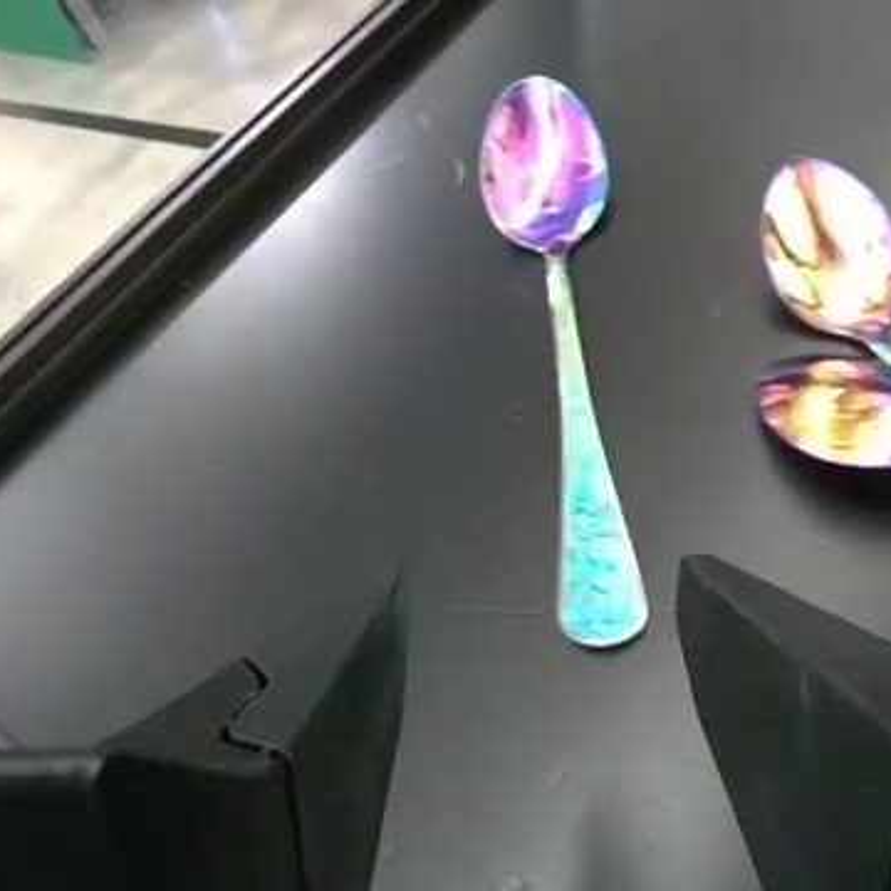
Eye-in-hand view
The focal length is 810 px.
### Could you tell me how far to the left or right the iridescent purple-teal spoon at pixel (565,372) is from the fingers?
Something like 1.7 centimetres right.

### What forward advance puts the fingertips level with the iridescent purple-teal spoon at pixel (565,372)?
Approx. 13.1 centimetres.

